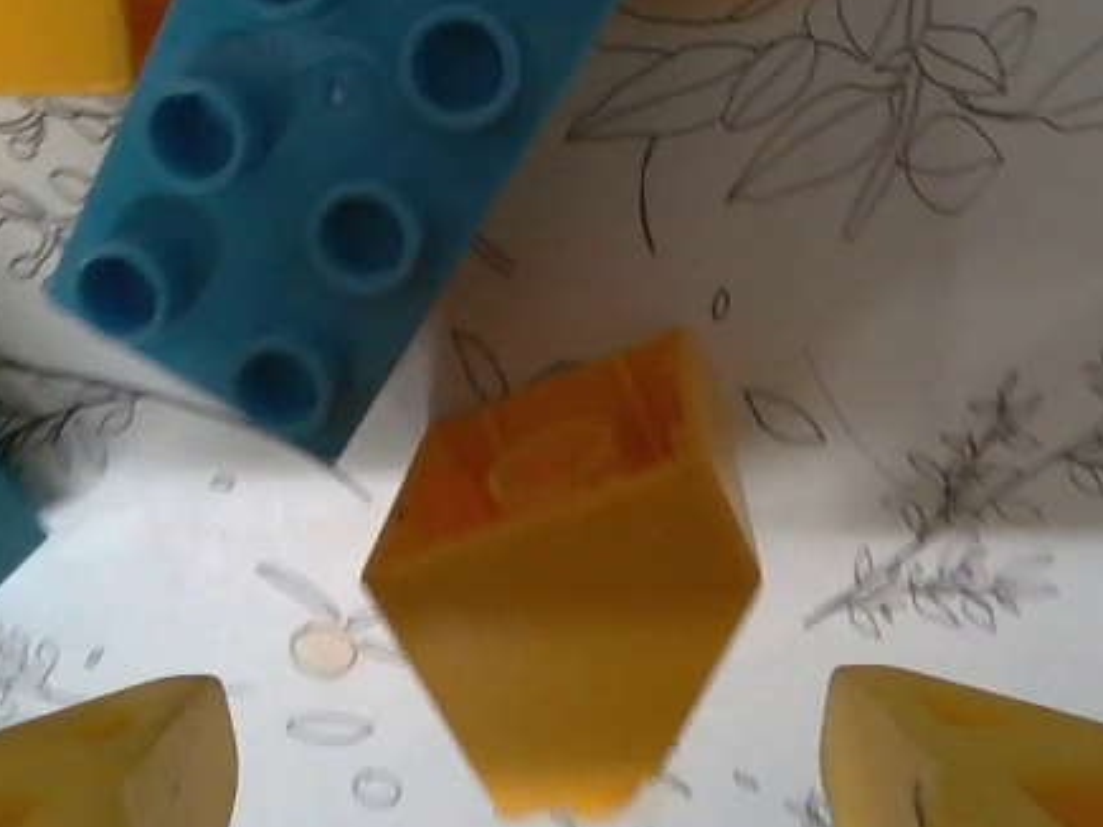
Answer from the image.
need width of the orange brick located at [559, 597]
31 millimetres
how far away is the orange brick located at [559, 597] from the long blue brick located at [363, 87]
45 millimetres
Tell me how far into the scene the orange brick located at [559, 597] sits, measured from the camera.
82 millimetres
